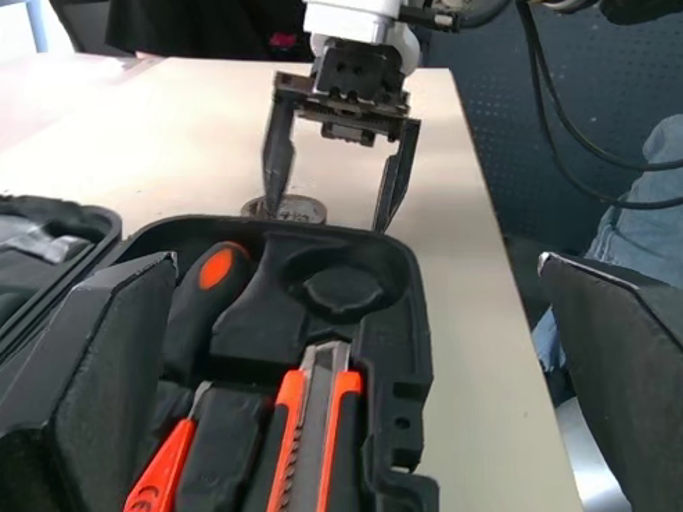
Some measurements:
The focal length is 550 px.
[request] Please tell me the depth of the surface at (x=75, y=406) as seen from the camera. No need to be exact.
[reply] ~6 centimeters
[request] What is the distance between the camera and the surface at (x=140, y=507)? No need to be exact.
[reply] ~15 centimeters
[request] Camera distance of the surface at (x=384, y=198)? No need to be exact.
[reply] ~31 centimeters
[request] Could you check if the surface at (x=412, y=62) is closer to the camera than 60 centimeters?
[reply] yes
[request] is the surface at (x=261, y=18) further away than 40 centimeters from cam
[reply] yes
